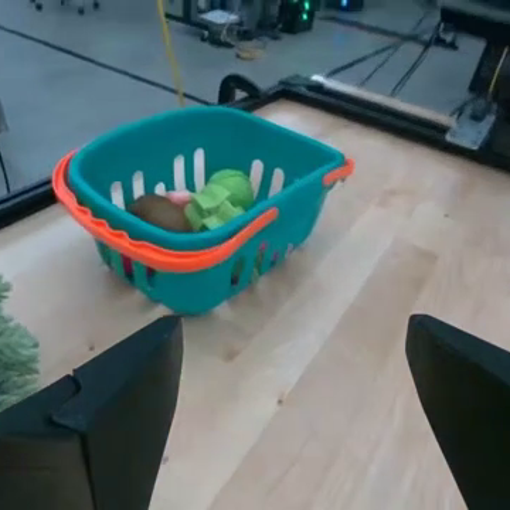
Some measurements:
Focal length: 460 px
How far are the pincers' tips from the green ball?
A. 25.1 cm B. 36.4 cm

B.

